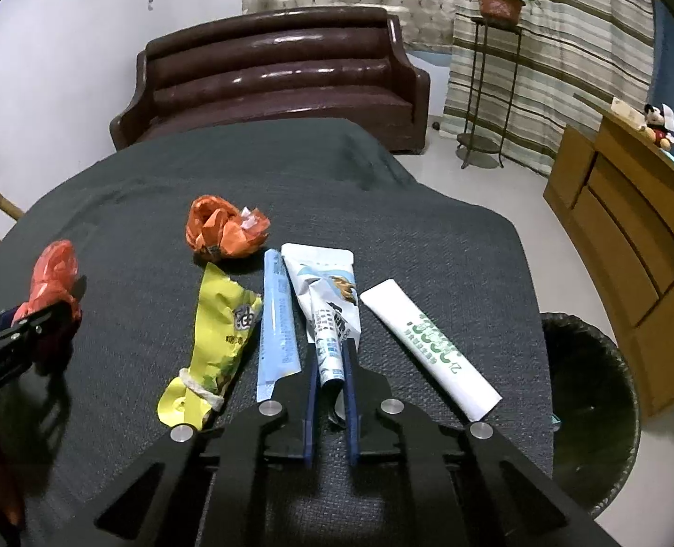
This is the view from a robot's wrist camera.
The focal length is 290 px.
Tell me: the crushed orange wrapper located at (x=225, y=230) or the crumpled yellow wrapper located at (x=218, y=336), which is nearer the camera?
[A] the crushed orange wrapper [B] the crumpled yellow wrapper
[B] the crumpled yellow wrapper
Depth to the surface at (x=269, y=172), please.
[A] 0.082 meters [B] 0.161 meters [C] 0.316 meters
[C] 0.316 meters
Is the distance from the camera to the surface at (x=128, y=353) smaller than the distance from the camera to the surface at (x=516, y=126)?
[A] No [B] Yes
[B] Yes
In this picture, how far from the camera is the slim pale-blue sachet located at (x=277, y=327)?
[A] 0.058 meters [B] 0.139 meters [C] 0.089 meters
[B] 0.139 meters
